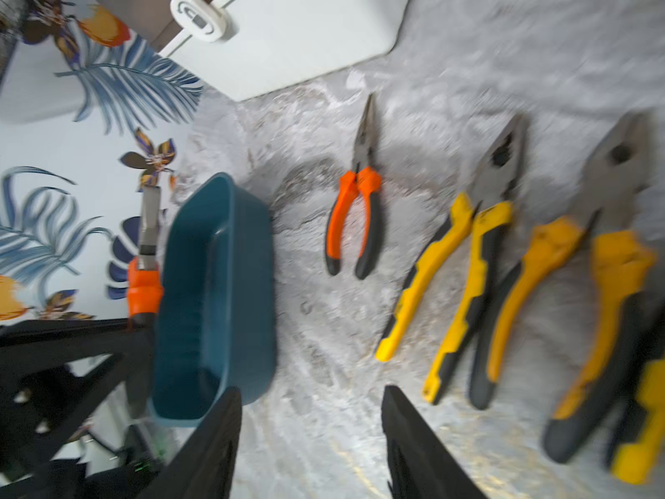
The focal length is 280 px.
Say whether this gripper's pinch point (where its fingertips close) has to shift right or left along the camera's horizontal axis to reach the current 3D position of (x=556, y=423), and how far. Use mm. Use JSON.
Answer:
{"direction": "right", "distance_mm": 115}

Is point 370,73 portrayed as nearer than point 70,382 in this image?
No

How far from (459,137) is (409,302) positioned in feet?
0.411

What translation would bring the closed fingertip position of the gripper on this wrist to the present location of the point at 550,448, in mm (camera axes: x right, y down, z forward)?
(112, 42, 50)

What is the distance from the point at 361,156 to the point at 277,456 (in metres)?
0.269

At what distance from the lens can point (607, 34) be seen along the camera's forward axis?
18.0cm

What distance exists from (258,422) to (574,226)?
295 mm

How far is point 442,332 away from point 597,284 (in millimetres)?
85

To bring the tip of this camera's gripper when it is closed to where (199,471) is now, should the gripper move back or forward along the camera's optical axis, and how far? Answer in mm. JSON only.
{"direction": "back", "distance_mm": 36}

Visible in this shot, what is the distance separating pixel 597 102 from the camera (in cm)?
17.6

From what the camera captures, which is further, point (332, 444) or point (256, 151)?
point (256, 151)

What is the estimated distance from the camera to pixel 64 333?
0.552ft

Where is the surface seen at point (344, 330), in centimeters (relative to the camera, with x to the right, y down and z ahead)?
(1.0, 6.5, 24.5)

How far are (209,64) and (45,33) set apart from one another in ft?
1.234

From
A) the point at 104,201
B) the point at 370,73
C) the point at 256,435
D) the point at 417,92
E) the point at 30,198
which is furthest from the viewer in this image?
the point at 104,201

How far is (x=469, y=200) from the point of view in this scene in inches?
7.64

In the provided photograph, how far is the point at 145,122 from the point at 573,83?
713mm

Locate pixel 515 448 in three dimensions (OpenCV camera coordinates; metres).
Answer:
(0.100, 0.102, 0.163)

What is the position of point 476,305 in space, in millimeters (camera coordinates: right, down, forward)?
(87, 31, 177)

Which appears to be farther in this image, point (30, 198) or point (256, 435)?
point (30, 198)

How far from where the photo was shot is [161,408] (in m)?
0.298

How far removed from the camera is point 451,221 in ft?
0.646

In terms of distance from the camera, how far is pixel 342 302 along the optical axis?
0.830 feet

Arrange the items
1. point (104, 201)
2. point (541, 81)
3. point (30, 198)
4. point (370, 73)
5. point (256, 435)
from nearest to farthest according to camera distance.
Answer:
point (541, 81), point (256, 435), point (370, 73), point (30, 198), point (104, 201)

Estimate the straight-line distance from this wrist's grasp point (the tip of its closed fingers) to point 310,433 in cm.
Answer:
17.5

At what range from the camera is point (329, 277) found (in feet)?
0.879

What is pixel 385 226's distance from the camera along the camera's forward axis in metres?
0.244
